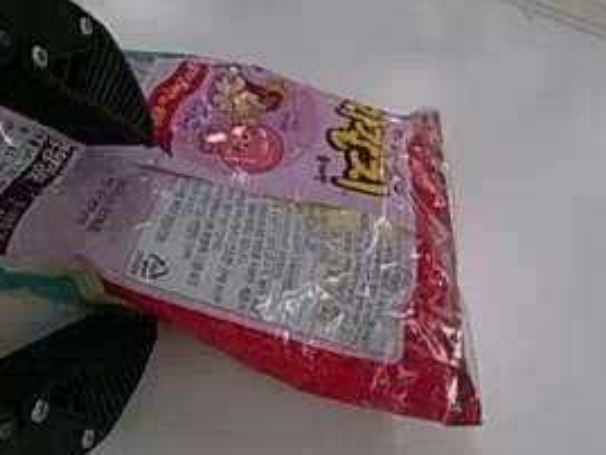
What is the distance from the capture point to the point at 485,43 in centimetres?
48.8

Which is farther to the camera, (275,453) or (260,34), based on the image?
(260,34)

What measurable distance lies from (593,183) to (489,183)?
0.108m

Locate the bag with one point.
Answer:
(284, 255)

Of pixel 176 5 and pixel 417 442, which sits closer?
pixel 417 442

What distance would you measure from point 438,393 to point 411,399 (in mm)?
10

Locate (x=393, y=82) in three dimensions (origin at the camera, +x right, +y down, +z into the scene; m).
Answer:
(0.072, -0.115, 0.386)

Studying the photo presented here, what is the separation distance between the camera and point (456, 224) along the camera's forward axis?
11.74 inches

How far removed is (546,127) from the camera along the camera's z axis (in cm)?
41.5

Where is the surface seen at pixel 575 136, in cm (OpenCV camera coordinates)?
(24.0, -8.0, 42.1)

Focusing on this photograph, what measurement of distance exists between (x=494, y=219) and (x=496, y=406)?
0.131m

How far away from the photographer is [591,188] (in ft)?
1.223

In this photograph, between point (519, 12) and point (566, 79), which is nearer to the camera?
point (566, 79)

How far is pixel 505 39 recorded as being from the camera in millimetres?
514

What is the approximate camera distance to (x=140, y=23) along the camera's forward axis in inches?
13.17

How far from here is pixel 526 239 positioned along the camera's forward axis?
30.8 cm

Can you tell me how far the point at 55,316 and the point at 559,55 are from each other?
1.839 ft

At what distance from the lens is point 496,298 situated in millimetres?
267
